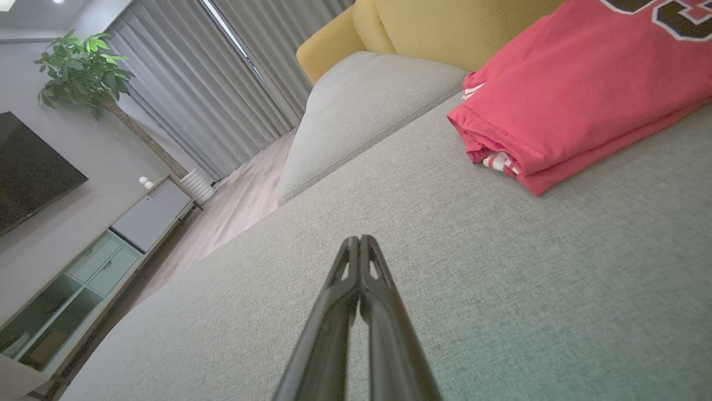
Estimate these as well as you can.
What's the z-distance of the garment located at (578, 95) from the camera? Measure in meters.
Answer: ~0.182 m.
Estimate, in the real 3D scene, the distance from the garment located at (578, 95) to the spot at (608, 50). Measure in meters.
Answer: ~0.044 m.
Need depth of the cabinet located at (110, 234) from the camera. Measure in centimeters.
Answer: ~198.7 cm.
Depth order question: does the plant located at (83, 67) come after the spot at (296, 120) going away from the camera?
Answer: No.
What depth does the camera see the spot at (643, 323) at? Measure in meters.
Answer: ~0.114 m.
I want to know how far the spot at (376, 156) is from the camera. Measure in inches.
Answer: ~15.0 in.
